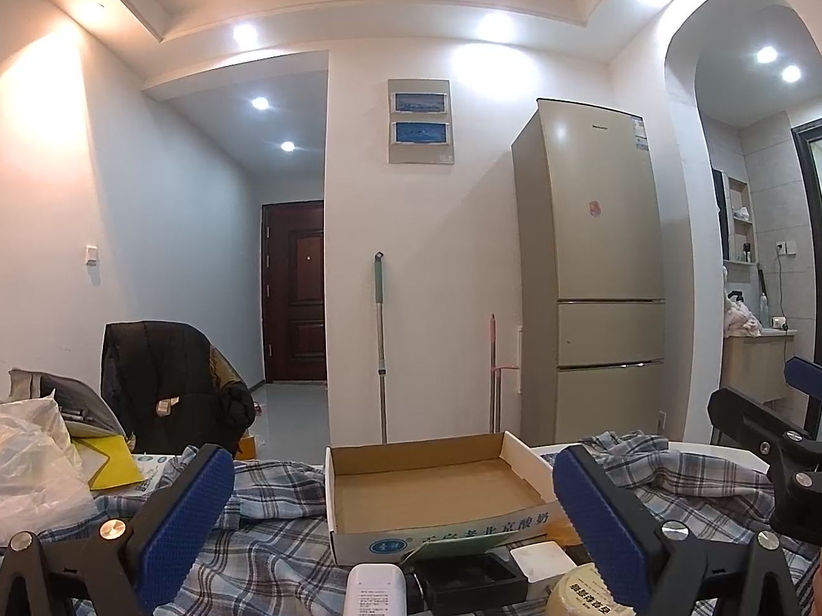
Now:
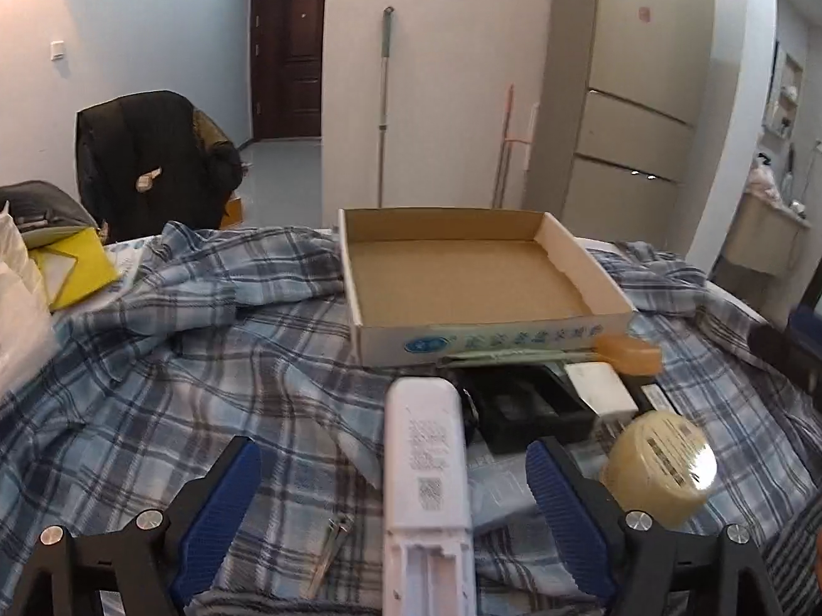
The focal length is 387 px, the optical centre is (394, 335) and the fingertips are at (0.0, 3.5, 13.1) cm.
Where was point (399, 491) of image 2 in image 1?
out of view
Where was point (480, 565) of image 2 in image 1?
out of view
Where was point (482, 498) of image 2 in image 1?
out of view
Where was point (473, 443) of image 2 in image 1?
[420, 611]
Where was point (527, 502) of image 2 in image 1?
out of view
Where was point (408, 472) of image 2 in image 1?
out of view
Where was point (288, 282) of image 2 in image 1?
[284, 504]
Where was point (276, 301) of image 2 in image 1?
[273, 517]
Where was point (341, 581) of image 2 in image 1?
out of view
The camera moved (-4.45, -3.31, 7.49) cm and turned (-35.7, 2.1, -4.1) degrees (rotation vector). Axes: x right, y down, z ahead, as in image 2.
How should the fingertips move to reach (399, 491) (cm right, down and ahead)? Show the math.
Same point in image 1: out of view, so can't triangulate
Depth: about 16.6 cm
Right of the camera: about 0.2 cm
Down from the camera: about 7.1 cm
From the fingertips = (right, down, depth) - fingertips = (0.2, 7.1, 16.6) - (0.0, 3.5, 13.1) = (0.2, 3.6, 3.5) cm
Would closing now pinch that exact spot? no
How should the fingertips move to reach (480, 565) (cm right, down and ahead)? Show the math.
Same point in image 1: out of view, so can't triangulate
Depth: about 16.3 cm
Right of the camera: about 4.3 cm
Down from the camera: about 11.4 cm
From the fingertips = (right, down, depth) - fingertips = (4.3, 11.4, 16.3) - (0.0, 3.5, 13.1) = (4.3, 7.9, 3.2) cm
Would closing now pinch that exact spot? no
